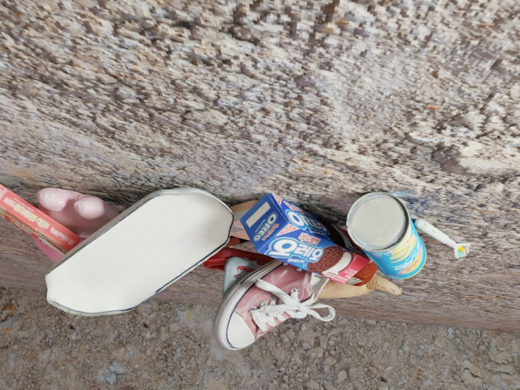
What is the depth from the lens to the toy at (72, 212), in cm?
83.2
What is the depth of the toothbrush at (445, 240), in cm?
86.5
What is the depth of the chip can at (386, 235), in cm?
77.7
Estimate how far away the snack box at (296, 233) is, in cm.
80.6
